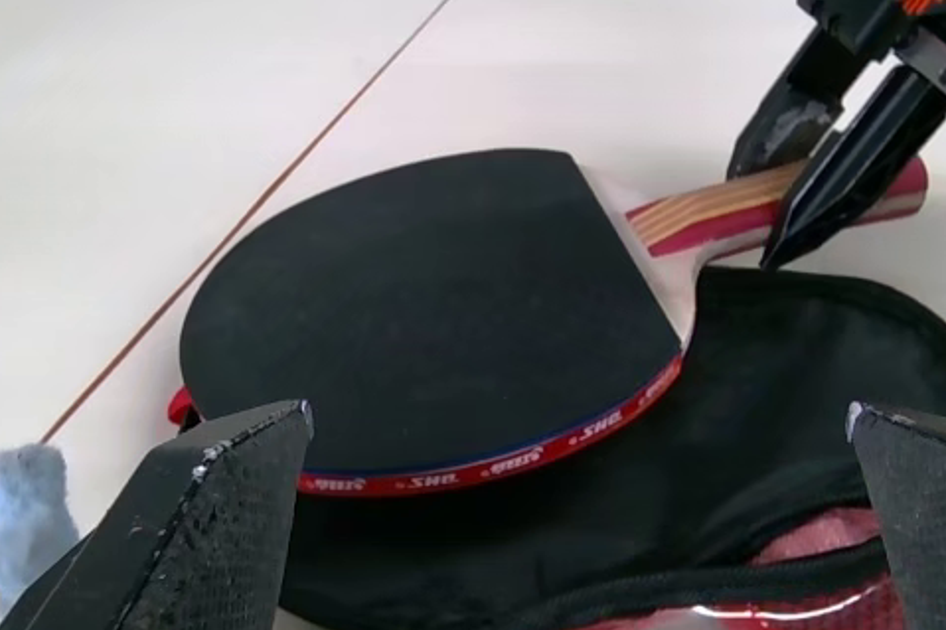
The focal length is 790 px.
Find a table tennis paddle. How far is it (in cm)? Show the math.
Location: (474, 313)
Opposite edges: (180, 361), (693, 287)
Size in the image = sqrt((693 - 180)^2 + (361 - 287)^2) = 518 px
Physical size ≈ 16.1 cm
Distance = focal length * physical size / size in the image = 790 * 16.1 / 518 = 24.6 cm
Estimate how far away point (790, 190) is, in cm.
26.0
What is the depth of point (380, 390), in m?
0.218
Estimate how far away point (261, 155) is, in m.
0.371
